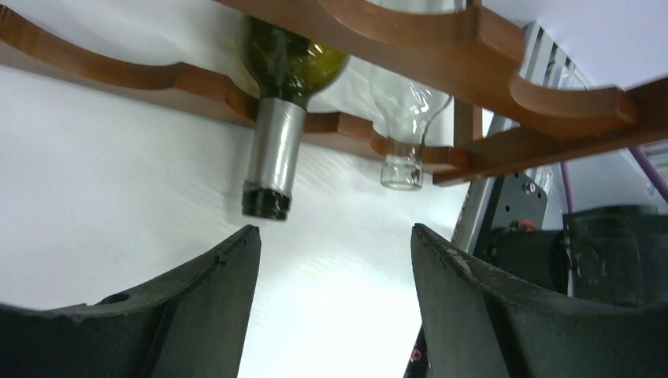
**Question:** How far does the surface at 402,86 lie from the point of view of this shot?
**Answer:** 9.9 inches

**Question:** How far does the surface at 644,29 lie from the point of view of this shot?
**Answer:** 15.8 inches

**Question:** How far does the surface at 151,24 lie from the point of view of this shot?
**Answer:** 8.3 inches

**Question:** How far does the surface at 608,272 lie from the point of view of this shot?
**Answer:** 8.2 inches

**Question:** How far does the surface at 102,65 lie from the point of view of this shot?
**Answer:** 7.1 inches

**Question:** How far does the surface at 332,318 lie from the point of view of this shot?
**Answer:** 9.5 inches

